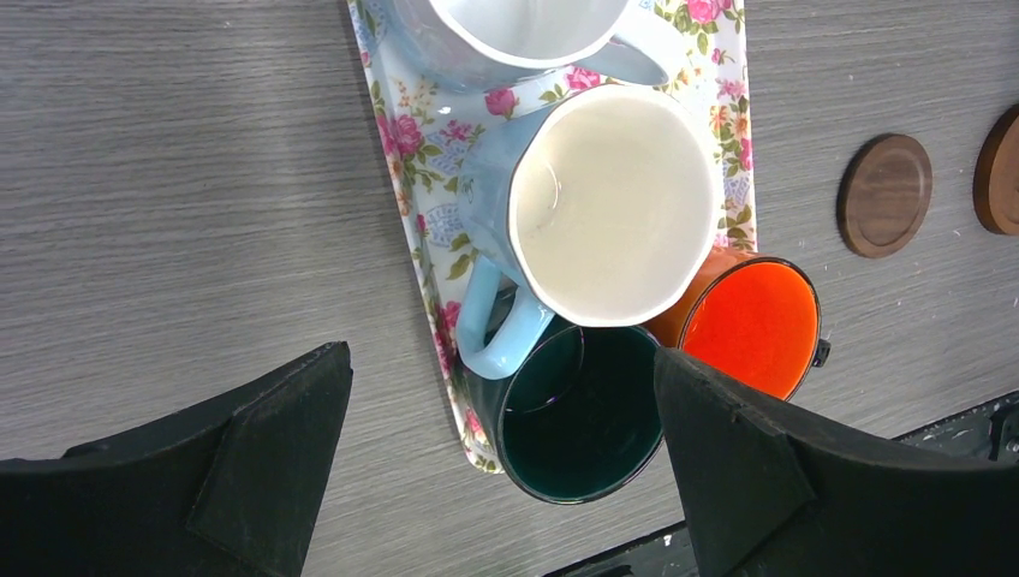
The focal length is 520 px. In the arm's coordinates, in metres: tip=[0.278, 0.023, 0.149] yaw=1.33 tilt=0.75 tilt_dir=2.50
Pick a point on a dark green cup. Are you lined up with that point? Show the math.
Dark green cup: pixel (567, 415)
Where the gripper would land if lowered straight down: (422, 282)
Gap right in the picture ≈ 0.078 m
Gap up in the picture ≈ -0.081 m
Picture right, in the arm's axes = (cos(yaw), sin(yaw)) = (cos(1.33), sin(1.33)) = (0.238, 0.971)
Picture up, in the arm's axes = (-sin(yaw), cos(yaw)) = (-0.971, 0.238)
Move = gap right · picture right + gap up · picture up = 0.078 · (0.238, 0.971) + (-0.081) · (-0.971, 0.238) = (0.097, 0.056) m
New position = tip + move = (0.278, 0.023) + (0.097, 0.056) = (0.375, 0.079) m
Length of the move = √(0.097² + 0.056²) = 0.112 m
Lined up (within 0.02 m)? 0.112 ≥ 0.02, so no
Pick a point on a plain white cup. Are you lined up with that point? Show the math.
Plain white cup: pixel (585, 41)
Where the gripper would land if lowered straight down: (422, 282)
Gap right in the picture ≈ 0.048 m
Gap up in the picture ≈ 0.098 m
Picture right, in the arm's axes = (cos(yaw), sin(yaw)) = (cos(1.33), sin(1.33)) = (0.238, 0.971)
Picture up, in the arm's axes = (-sin(yaw), cos(yaw)) = (-0.971, 0.238)
Move = gap right · picture right + gap up · picture up = 0.048 · (0.238, 0.971) + 0.098 · (-0.971, 0.238) = (-0.084, 0.070) m
New position = tip + move = (0.278, 0.023) + (-0.084, 0.070) = (0.194, 0.093) m
Length of the move = √((-0.084)² + 0.070²) = 0.109 m
Lined up (within 0.02 m)? 0.109 ≥ 0.02, so no
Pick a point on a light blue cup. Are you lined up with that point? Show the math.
Light blue cup: pixel (589, 198)
Where the gripper would land if lowered straight down: (422, 282)
Gap right in the picture ≈ 0.074 m
Gap up in the picture ≈ 0.041 m
Picture right, in the arm's axes = (cos(yaw), sin(yaw)) = (cos(1.33), sin(1.33)) = (0.238, 0.971)
Picture up, in the arm's axes = (-sin(yaw), cos(yaw)) = (-0.971, 0.238)
Move = gap right · picture right + gap up · picture up = 0.074 · (0.238, 0.971) + 0.041 · (-0.971, 0.238) = (-0.022, 0.082) m
New position = tip + move = (0.278, 0.023) + (-0.022, 0.082) = (0.256, 0.105) m
Length of the move = √((-0.022)² + 0.082²) = 0.085 m
Lined up (within 0.02 m)? 0.085 ≥ 0.02, so no
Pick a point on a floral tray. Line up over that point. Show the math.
Floral tray: pixel (433, 120)
Where the gripper would land if lowered straight down: (422, 282)
Gap right in the picture ≈ 0.009 m
Gap up in the picture ≈ 0.080 m
Picture right, in the arm's axes = (cos(yaw), sin(yaw)) = (cos(1.33), sin(1.33)) = (0.238, 0.971)
Picture up, in the arm's axes = (-sin(yaw), cos(yaw)) = (-0.971, 0.238)
Move = gap right · picture right + gap up · picture up = 0.009 · (0.238, 0.971) + 0.080 · (-0.971, 0.238) = (-0.076, 0.028) m
New position = tip + move = (0.278, 0.023) + (-0.076, 0.028) = (0.202, 0.051) m
Length of the move = √((-0.076)² + 0.028²) = 0.081 m
Lined up before the move (within 0.02 m)? 0.081 ≥ 0.02, so no
